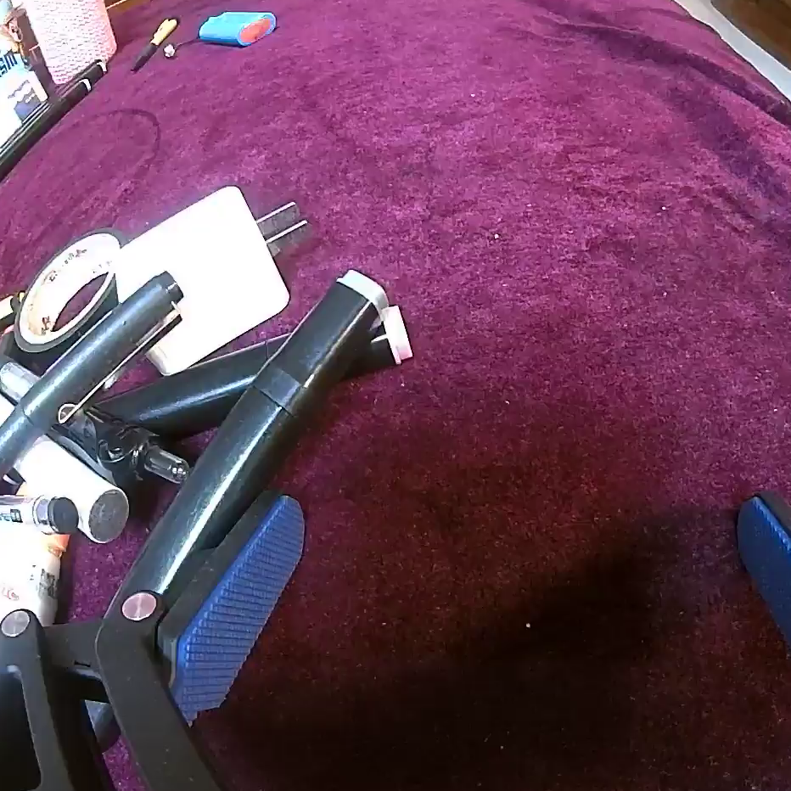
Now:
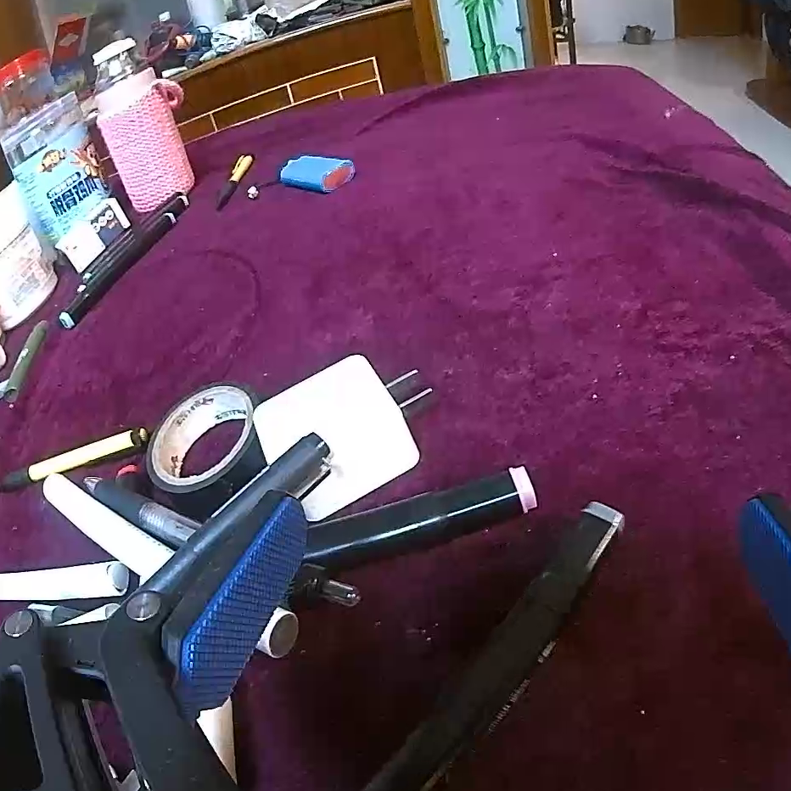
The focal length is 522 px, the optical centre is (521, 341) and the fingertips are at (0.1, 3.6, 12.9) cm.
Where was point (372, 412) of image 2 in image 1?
[238, 250]
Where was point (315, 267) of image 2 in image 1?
[217, 114]
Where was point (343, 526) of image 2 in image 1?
[184, 379]
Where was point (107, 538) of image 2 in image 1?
out of view
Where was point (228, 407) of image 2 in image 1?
[103, 259]
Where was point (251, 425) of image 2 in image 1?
[113, 272]
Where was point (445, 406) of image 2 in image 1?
[325, 245]
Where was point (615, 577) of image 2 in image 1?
[505, 448]
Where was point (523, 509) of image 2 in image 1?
[394, 359]
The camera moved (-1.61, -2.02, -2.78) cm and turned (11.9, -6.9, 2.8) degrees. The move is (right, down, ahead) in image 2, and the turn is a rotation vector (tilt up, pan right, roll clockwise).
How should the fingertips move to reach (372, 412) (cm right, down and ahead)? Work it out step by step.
Match in image 1: (238, 250)
Lens distortion: too large to triangulate
Estimated depth ≈ 17.4 cm
Right of the camera ≈ -5.2 cm
Down from the camera ≈ 2.5 cm
Offset = (right, down, depth) − fingertips = (-5.2, 2.5, 17.4) − (0.1, 3.6, 12.9) = (-5.3, -1.1, 4.5) cm
Between the fingers? no
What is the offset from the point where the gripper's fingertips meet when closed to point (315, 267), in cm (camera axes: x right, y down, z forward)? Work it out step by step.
Match in image 1: (217, 114)
Lens distortion: too large to triangulate
Estimated depth ≈ 29.9 cm
Right of the camera ≈ -12.6 cm
Down from the camera ≈ -4.5 cm
Offset = (right, down, depth) − fingertips = (-12.6, -4.5, 29.9) − (0.1, 3.6, 12.9) = (-12.7, -8.1, 17.0) cm
Between the fingers? no
